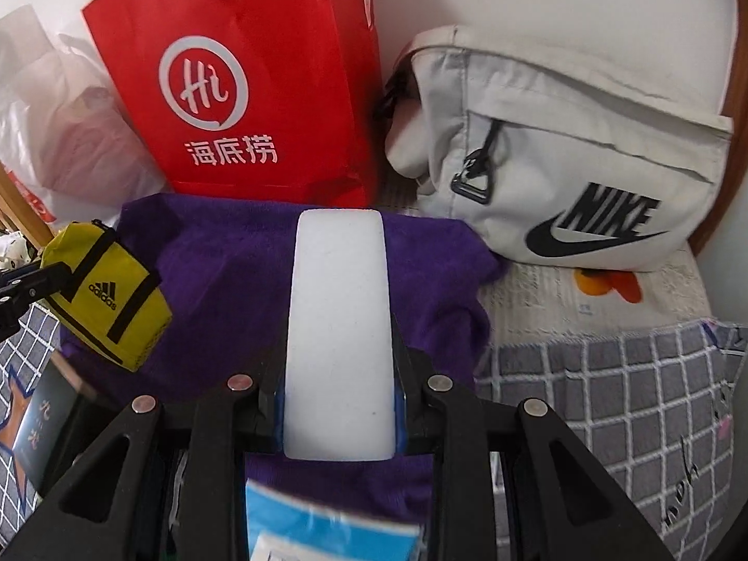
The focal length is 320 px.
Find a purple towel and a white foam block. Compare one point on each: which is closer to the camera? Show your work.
Purple towel: pixel (222, 256), depth ≈ 29.7 cm
White foam block: pixel (339, 358), depth ≈ 8.5 cm
Compare the depths: 8.5 < 29.7
Answer: white foam block
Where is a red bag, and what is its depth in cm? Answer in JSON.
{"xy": [250, 20], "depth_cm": 16.6}
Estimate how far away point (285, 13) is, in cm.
16.1
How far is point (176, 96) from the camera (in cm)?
22.3
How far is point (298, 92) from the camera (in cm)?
20.5
